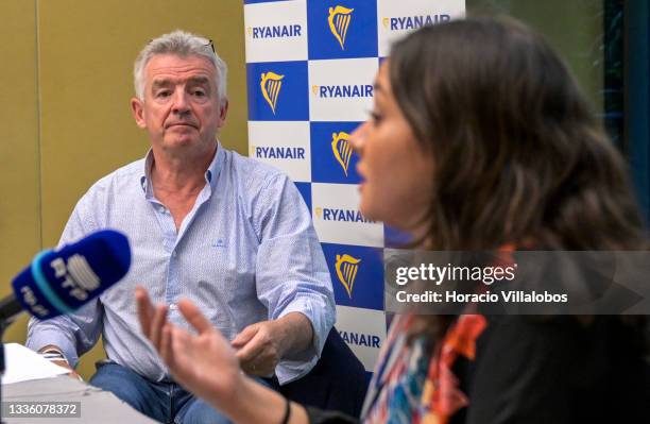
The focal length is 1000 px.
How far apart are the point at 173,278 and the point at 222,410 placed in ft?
5.18

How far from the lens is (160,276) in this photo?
123 inches

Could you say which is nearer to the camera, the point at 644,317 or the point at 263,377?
the point at 644,317

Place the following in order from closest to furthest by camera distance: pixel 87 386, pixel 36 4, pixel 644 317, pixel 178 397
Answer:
pixel 644 317, pixel 87 386, pixel 178 397, pixel 36 4

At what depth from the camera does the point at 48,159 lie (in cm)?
469

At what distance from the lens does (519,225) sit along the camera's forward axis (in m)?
1.35

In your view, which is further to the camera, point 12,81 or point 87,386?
point 12,81

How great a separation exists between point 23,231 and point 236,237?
196 cm

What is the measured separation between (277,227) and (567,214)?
1.85 m

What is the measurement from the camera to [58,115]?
4.67 metres

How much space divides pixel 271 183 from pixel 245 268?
11.8 inches

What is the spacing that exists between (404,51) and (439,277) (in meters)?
0.34

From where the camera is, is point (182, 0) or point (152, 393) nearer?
point (152, 393)

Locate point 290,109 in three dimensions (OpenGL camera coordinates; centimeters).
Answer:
(-14, 41, -398)

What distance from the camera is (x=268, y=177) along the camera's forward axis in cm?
322

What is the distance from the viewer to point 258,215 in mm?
3146

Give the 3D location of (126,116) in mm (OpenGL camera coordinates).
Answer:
(-940, 453, -4727)

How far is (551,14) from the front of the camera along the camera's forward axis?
4.22m

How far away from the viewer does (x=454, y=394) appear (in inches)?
55.7

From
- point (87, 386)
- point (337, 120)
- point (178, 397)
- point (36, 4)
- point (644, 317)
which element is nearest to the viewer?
point (644, 317)

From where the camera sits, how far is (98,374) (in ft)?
9.96

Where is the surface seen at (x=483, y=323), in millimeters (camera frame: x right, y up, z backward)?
(219, -154, -1376)

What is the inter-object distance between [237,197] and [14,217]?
1916mm
